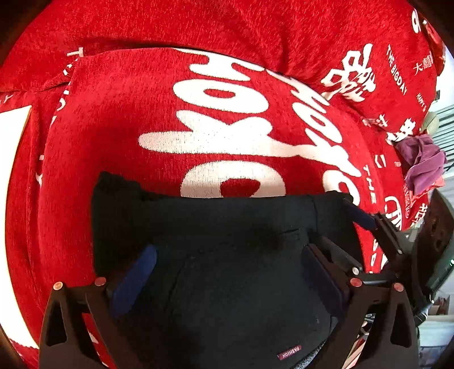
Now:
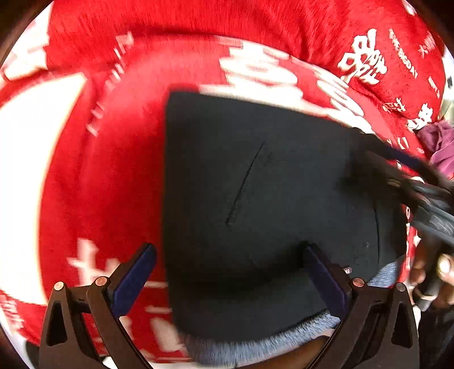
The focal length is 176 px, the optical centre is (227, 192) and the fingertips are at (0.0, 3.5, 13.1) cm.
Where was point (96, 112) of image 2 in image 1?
[41, 152]
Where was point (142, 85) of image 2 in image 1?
[88, 115]
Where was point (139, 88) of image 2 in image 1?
[84, 119]
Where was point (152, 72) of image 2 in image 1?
[99, 98]
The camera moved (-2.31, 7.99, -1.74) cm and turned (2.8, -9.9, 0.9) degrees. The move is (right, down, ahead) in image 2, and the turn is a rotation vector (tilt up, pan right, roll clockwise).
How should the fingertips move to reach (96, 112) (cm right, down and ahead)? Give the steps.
Match in image 1: (41, 152)
Lens distortion: too large to triangulate
Depth ≈ 17.6 cm
Right of the camera ≈ -18.6 cm
Down from the camera ≈ -11.3 cm
Offset = (right, down, depth) - fingertips = (-18.6, -11.3, 17.6) - (0.0, 3.5, 13.1) = (-18.6, -14.8, 4.5) cm
Between the fingers? no
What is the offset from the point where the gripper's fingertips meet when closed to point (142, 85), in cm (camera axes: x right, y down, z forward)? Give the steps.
Match in image 1: (88, 115)
Lens distortion: too large to triangulate
Depth ≈ 18.6 cm
Right of the camera ≈ -11.6 cm
Down from the camera ≈ -14.7 cm
Offset = (right, down, depth) - fingertips = (-11.6, -14.7, 18.6) - (0.0, 3.5, 13.1) = (-11.6, -18.2, 5.5) cm
Between the fingers? no
